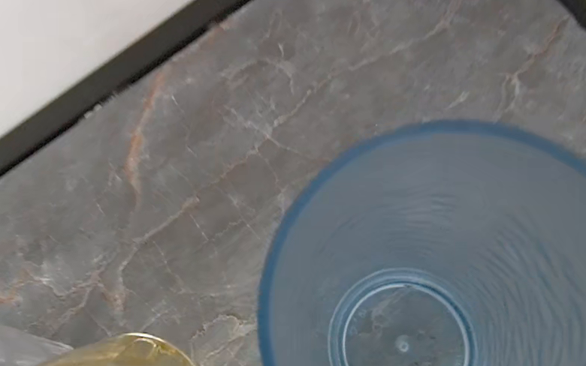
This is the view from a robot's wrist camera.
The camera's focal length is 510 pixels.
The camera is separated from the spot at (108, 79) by 33 cm.
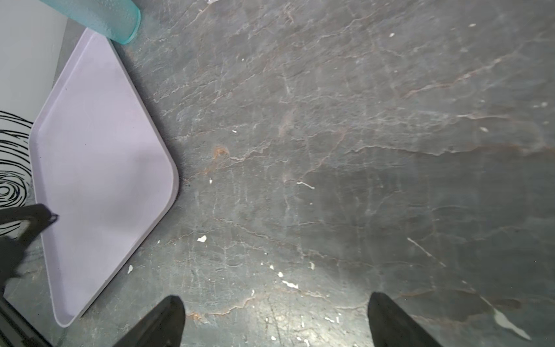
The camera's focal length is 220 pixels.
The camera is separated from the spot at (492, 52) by 14 cm.
